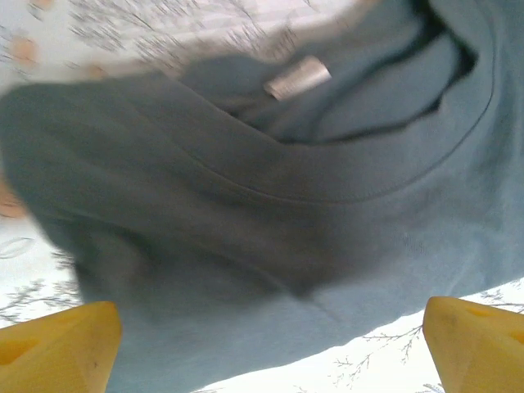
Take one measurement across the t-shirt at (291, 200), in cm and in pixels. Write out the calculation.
True span ≈ 15.8 cm
Endpoints: (258, 61), (327, 348)
Span in pixels = √((327 − 258)² + (348 − 61)²) = 295 px
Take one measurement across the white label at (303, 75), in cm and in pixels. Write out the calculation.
True span ≈ 3.1 cm
Endpoints: (269, 93), (324, 65)
Span in pixels = √((324 − 269)² + (93 − 65)²) = 62 px
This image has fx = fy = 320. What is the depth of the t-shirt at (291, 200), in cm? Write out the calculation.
Distance = focal length × true span ÷ span in pixels = 320 × 15.8 ÷ 295 = 17.1 cm
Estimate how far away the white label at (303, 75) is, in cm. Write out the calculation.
Distance = focal length × true span ÷ span in pixels = 320 × 3.1 ÷ 62 = 16.0 cm
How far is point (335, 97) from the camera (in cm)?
16.4
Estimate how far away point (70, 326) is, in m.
0.075
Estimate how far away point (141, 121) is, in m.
0.167
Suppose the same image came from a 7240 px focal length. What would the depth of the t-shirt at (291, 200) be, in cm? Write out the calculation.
Distance = focal length × true span ÷ span in pixels = 7240 × 15.8 ÷ 295 = 387.8 cm
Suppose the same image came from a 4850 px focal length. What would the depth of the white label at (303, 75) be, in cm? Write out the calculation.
Distance = focal length × true span ÷ span in pixels = 4850 × 3.1 ÷ 62 = 242.5 cm
